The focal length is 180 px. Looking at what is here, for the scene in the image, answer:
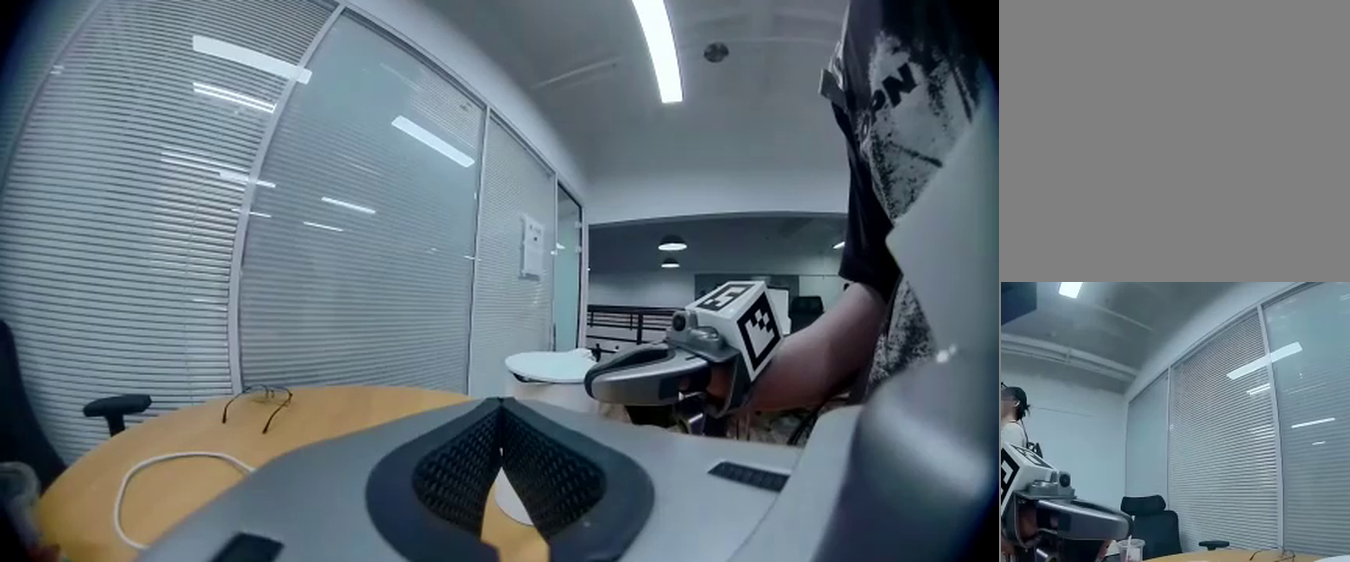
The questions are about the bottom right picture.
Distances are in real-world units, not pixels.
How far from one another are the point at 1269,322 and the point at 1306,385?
1.952 feet

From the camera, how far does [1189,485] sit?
4.726 ft

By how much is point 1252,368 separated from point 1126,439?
6.906 ft

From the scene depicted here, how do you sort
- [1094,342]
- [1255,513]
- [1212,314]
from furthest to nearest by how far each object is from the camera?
1. [1094,342]
2. [1212,314]
3. [1255,513]

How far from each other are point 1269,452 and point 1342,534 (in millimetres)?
584

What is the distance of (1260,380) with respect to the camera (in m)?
1.144

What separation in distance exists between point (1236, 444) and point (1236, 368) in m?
0.571

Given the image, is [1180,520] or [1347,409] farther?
[1180,520]

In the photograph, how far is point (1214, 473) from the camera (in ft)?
4.097

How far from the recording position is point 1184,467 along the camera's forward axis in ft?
5.083

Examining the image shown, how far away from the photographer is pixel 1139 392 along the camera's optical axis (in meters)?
2.644

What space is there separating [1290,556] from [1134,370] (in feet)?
9.324

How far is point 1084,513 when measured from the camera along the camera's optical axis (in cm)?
16.7

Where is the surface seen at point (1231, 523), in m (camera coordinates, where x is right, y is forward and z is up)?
(0.350, 1.024, -0.643)

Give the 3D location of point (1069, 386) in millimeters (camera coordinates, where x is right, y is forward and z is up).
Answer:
(-1561, 2762, 584)

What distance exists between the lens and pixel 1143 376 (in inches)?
105.19

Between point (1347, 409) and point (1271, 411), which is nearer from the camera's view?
point (1347, 409)

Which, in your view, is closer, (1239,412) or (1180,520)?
(1239,412)

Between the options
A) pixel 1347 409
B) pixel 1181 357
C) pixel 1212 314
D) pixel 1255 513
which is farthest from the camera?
pixel 1181 357

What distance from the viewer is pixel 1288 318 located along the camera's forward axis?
1.090 m

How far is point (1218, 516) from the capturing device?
112.2cm

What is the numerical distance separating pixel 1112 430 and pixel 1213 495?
80.38 inches

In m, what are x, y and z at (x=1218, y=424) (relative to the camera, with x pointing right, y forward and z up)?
(0.311, 1.340, -0.010)
